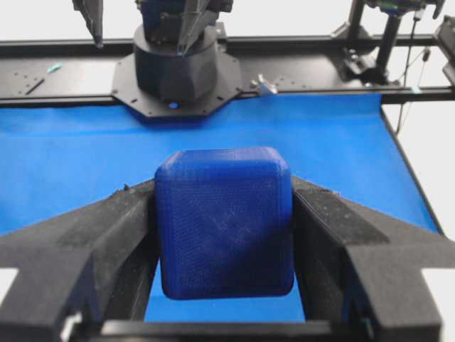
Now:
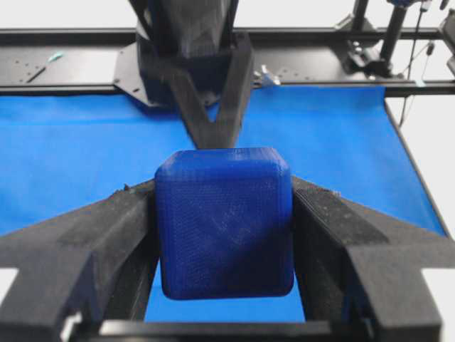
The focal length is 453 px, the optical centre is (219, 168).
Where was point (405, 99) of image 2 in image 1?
[402, 106]
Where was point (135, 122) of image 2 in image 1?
[134, 133]
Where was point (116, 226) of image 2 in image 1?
on the gripper
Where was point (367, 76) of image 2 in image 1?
[364, 83]
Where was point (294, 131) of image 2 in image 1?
[291, 139]
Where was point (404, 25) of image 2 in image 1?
[399, 32]
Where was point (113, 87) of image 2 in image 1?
[111, 98]
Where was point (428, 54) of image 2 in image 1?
[424, 60]
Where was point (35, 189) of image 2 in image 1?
[35, 200]
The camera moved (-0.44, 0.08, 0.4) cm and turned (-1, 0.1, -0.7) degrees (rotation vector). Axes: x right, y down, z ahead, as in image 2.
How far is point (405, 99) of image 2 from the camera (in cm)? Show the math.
In image 1: (402, 106)
Lens distortion: small
With the camera's turn undone = (402, 106) rotated by (1, -0.1, 0.7) degrees = (402, 100)
Disparity in x = 402 - 405 = -3 px, too small to triangulate
Estimated depth ≈ 70.9 cm
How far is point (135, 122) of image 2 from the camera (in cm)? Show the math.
In image 1: (134, 133)
Lens distortion: small
With the camera's turn undone = (134, 133) rotated by (1, -0.1, 0.7) degrees = (134, 124)
Disparity in y = 124 - 122 = 2 px, too small to triangulate
Estimated depth ≈ 64.7 cm
